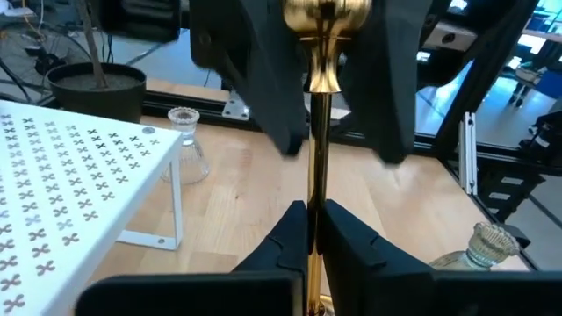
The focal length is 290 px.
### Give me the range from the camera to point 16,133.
It's about 19.7cm away.

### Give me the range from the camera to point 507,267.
It's about 36.3cm away.

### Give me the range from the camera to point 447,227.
It's about 40.4cm away.

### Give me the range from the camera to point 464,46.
It's about 14.7cm away.

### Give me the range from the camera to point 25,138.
It's about 19.5cm away.

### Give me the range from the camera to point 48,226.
It's about 14.1cm away.

